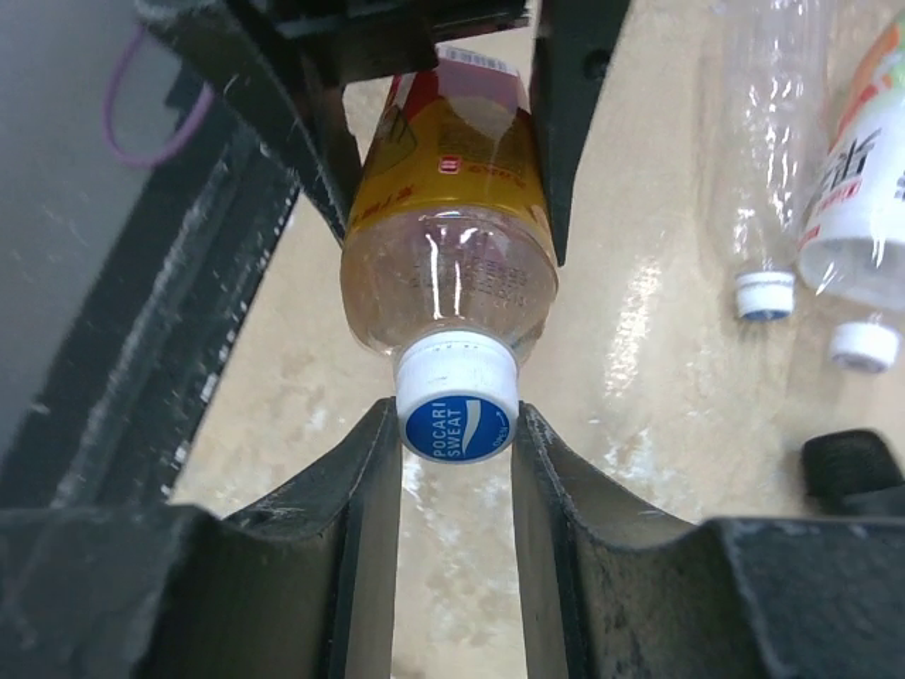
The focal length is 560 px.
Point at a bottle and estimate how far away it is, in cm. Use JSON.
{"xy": [447, 269], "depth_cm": 14.3}
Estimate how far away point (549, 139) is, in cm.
16.7
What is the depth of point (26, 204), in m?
0.402
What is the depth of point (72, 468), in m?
0.346
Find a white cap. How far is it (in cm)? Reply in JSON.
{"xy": [457, 375], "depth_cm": 12.5}
